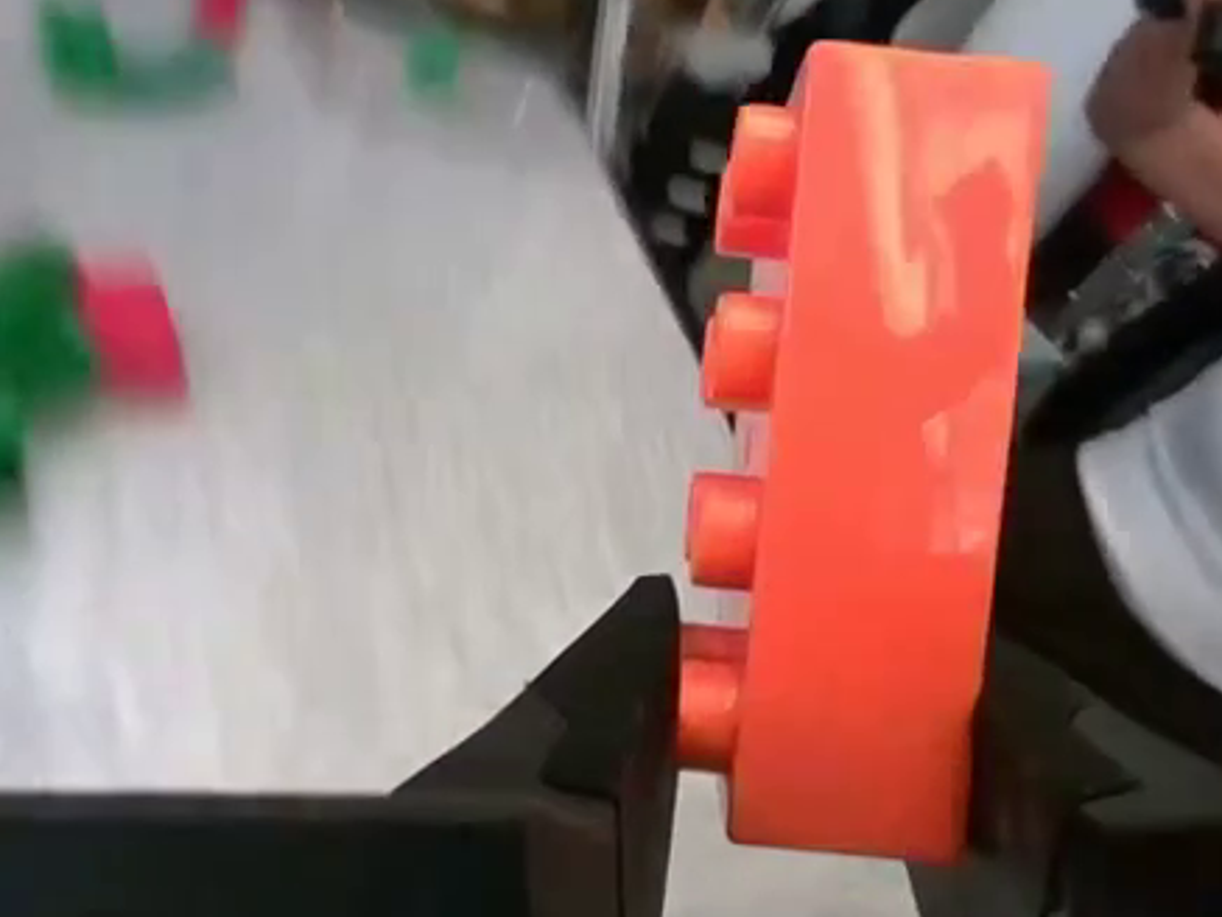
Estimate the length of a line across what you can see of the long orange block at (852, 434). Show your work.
Actual size ≈ 7.3 cm
Edge pixels: (809, 848), (894, 45)
Size in the image = sqrt((894 - 809)^2 + (848 - 45)^2) = 807 px
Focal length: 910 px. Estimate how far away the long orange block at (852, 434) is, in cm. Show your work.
Distance = focal length * actual size / size in the image = 910 * 7.3 / 807 = 8.2 cm
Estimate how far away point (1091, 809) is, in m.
0.06
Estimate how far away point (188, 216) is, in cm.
42.0
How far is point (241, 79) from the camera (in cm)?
51.7
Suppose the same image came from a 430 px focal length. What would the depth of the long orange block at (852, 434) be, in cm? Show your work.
Distance = focal length * actual size / size in the image = 430 * 7.3 / 807 = 3.9 cm
